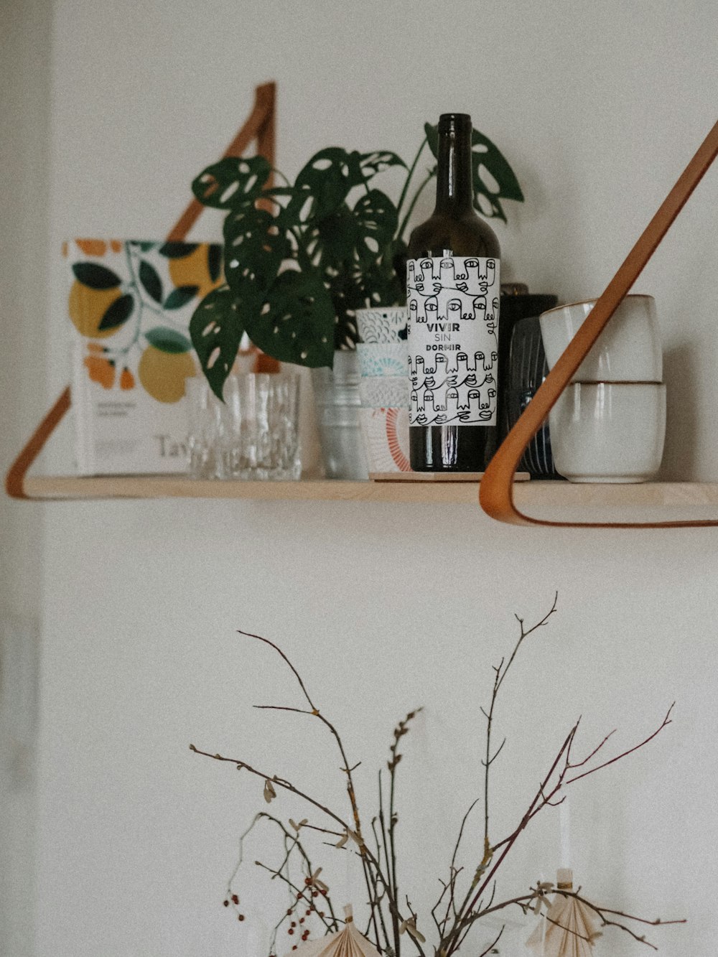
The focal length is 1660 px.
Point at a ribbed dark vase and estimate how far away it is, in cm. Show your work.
Location: (528, 382)
Opposite edges: (525, 298), (533, 477)
Span in pixels = √((533 − 525)² + (477 − 298)²) = 179 px
Physical span ≈ 14.2 cm
Distance from the camera = focal length × physical span ÷ span in pixels = 1660 × 14.2 ÷ 179 = 131.7 cm
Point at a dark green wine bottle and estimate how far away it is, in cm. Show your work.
Location: (453, 316)
Opposite edges: (453, 469), (456, 113)
Span in pixels = √((456 − 453)² + (469 − 113)²) = 356 px
Physical span ≈ 27.9 cm
Distance from the camera = focal length × physical span ÷ span in pixels = 1660 × 27.9 ÷ 356 = 130.1 cm
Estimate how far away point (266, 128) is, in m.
1.80
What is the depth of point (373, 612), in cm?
164.9
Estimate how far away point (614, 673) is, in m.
1.42
